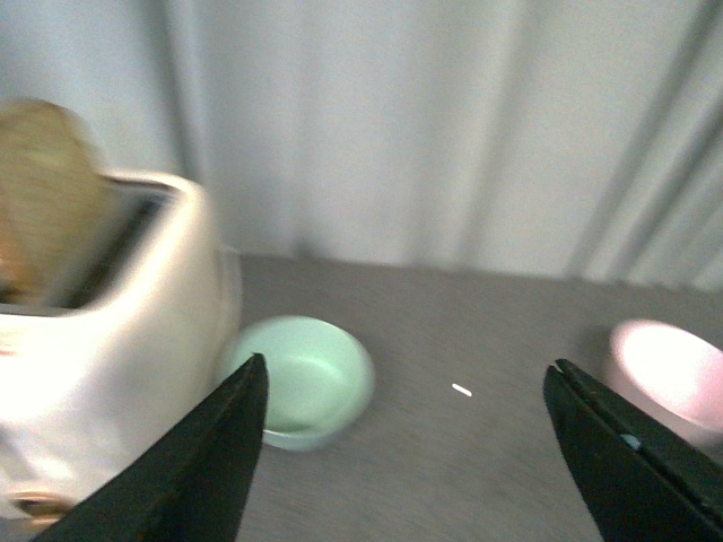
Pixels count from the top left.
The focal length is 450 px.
Query: Measure how much further back the point at (426, 155) is relative to the point at (324, 500). Answer in centimeters. Use a full sentence.
Result: The difference in camera distance, the point at (426, 155) minus the point at (324, 500), is 11.5 cm.
Query: Check whether the distance from the camera to the point at (287, 116) is below 20 cm.
Result: no
Query: If you measured from the camera, would the point at (441, 411) or the point at (289, 516) be closer? Use a full sentence.
Result: When the point at (441, 411) and the point at (289, 516) are compared by distance to the camera, the closer is the point at (289, 516).
Query: distance camera the point at (341, 419)
Answer in centimeters. Use a full sentence.
Result: The distance from the camera to the point at (341, 419) is 39.5 cm.
Query: I want to know how far the point at (324, 500) is from the point at (189, 459). Answer in centimeters. Use a full sentence.
Result: The vector from the point at (324, 500) to the point at (189, 459) has a length of 31.3 cm.
Query: the depth at the point at (189, 459) (centimeters)? Use a full sentence.
Result: The point at (189, 459) appears at a camera distance of 6.9 cm.
Query: I'm wondering how far the point at (441, 411) is from the point at (289, 516). Answer in centimeters. Use a full sentence.
Result: Measured point to point, the point at (289, 516) and the point at (441, 411) are 16.4 cm apart.
